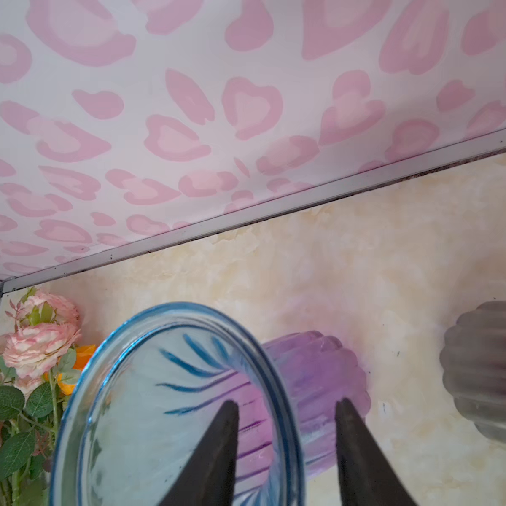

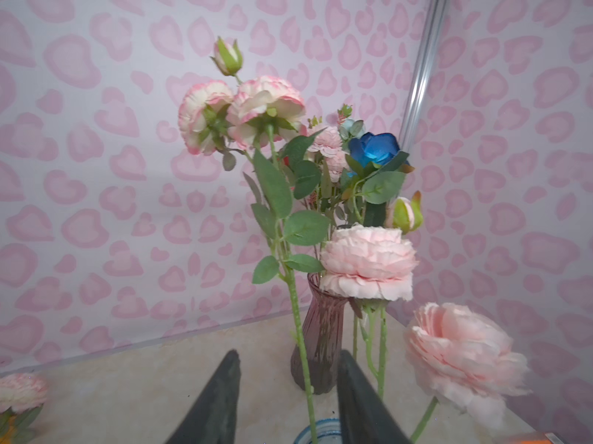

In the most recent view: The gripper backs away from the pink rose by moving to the left.
